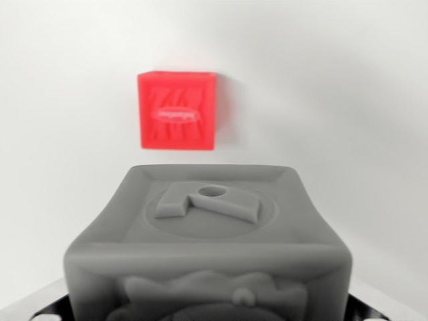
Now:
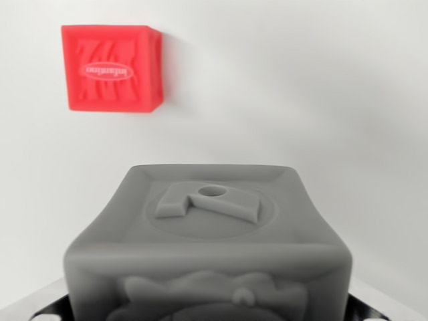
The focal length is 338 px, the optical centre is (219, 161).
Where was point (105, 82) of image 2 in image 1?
[175, 124]
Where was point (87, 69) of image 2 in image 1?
[159, 113]
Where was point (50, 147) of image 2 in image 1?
[109, 175]
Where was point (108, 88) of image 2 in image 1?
[177, 129]
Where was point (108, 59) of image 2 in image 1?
[177, 105]
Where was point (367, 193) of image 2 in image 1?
[400, 217]
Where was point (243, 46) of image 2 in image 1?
[289, 85]
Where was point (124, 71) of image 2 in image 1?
[192, 114]
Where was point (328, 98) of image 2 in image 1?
[367, 131]
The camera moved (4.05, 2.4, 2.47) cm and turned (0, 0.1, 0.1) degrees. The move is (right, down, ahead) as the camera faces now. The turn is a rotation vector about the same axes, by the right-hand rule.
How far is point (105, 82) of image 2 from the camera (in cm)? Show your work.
In image 1: (175, 124)
Lens distortion: small
Corrected for the turn = (175, 124) rotated by (0, -0.1, -0.1) degrees = (174, 124)
Disparity in x = 174 - 105 = 69 px
Pixels from centre = 174 - 219 = -45 px
Depth = (focal length · move right - pixels from centre · move ahead) / disparity = (338 · 4.05 - (-45) · 2.47) / 69 = (1368.9 - (-111.15)) / 69 = 1480.05 / 69 = 21.4 cm
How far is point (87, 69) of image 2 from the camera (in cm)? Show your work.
In image 1: (159, 113)
Lens distortion: small
Corrected for the turn = (159, 113) rotated by (0, -0.1, -0.1) degrees = (158, 113)
Disparity in x = 158 - 87 = 71 px
Pixels from centre = 158 - 219 = -61 px
Depth = (focal length · move right - pixels from centre · move ahead) / disparity = (338 · 4.05 - (-61) · 2.47) / 71 = (1368.9 - (-150.67)) / 71 = 1519.57 / 71 = 21.4 cm
